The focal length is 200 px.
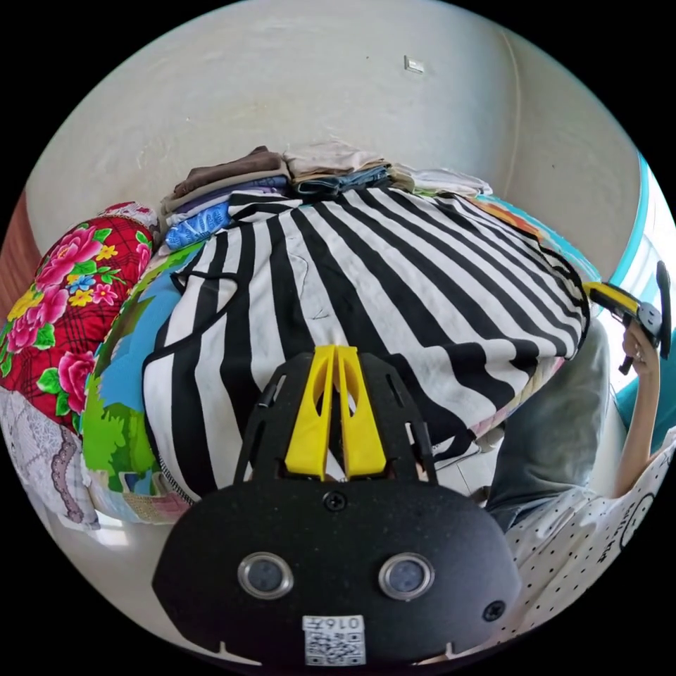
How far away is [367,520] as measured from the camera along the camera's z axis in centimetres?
4.0

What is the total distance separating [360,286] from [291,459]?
8.73 inches

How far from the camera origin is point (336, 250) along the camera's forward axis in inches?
12.16

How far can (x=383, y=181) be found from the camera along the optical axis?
53.7cm

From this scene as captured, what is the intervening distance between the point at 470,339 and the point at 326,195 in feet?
1.861

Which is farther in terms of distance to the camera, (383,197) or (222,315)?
(383,197)

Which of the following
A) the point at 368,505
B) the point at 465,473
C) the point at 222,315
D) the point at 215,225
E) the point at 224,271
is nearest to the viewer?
the point at 368,505

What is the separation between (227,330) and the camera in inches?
8.78

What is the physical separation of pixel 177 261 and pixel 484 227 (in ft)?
2.595

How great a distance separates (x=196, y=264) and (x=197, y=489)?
0.417 metres

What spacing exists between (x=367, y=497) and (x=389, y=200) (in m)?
0.597

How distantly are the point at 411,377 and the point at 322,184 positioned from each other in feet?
1.928

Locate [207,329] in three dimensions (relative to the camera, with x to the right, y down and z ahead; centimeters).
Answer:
(-17.5, -1.7, 22.4)

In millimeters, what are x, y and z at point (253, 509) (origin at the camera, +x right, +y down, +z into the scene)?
(-25, 47, 41)

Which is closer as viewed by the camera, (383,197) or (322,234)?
(322,234)

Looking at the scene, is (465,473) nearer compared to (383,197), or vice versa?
(383,197)

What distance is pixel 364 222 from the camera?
37.9 centimetres

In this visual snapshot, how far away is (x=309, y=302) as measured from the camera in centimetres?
23.9

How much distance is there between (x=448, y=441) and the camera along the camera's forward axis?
0.490ft

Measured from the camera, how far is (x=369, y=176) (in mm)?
498

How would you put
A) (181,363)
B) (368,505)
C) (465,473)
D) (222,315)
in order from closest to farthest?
(368,505)
(181,363)
(222,315)
(465,473)

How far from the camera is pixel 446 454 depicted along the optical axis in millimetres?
157

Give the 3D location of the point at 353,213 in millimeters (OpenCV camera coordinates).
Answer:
(30, -318, 426)
